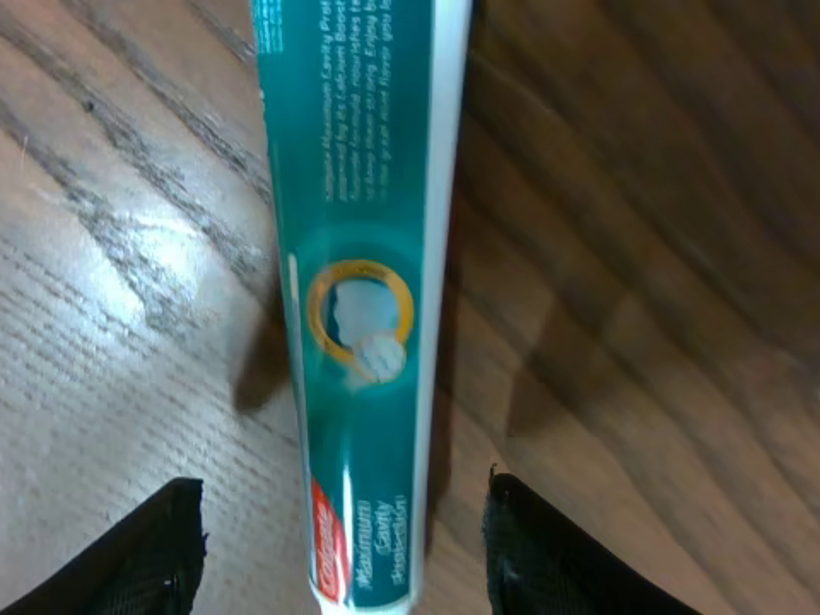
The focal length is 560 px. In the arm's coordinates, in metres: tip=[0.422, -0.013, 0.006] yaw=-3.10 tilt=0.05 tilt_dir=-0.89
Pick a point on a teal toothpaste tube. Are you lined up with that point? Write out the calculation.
Teal toothpaste tube: pixel (357, 57)
Spot straight below the gripper: (326, 505)
Gap right in the image ≈ 0.003 m
Gap up in the image ≈ 0.070 m
Image right, in the arm's axes = (cos(yaw), sin(yaw)) = (cos(-3.10), sin(-3.10)) = (-0.999, -0.042)
Image up, in the arm's axes = (-sin(yaw), cos(yaw)) = (0.042, -0.999)
Move = gap right * image right + gap up * image up = 0.003 * (-0.999, -0.042) + 0.070 * (0.042, -0.999) = (0.000, -0.070) m
New position = tip + move = (0.422, -0.013) + (0.000, -0.070) = (0.422, -0.083) m
Length of the move = sqrt(0.000^2 + (-0.070)^2) = 0.070 m
Lined up (within 0.02 m)? 0.070 >= 0.02, so no
